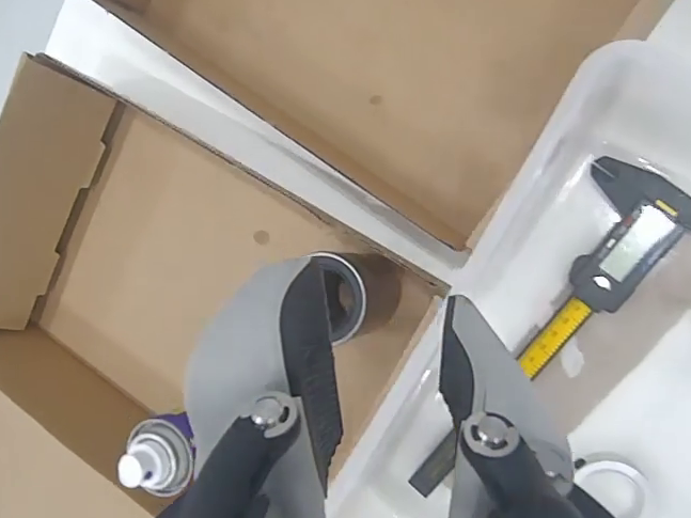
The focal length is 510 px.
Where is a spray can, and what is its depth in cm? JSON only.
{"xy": [157, 454], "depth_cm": 26.5}
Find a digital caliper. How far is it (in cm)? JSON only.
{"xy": [632, 239], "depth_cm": 27.6}
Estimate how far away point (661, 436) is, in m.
0.292
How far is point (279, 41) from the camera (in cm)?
34.3
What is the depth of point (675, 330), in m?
0.286
